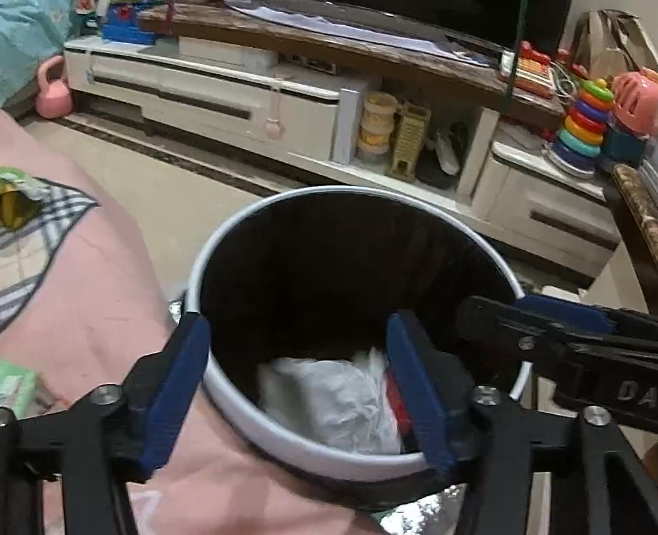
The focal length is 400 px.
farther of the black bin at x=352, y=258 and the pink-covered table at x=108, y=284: black bin
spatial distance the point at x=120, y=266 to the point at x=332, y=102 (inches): 33
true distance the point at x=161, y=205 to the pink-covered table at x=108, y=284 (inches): 34
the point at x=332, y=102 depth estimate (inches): 38
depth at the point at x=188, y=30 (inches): 37
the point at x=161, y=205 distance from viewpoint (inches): 40
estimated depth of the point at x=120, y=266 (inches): 9
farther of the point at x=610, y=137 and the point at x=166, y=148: point at x=166, y=148
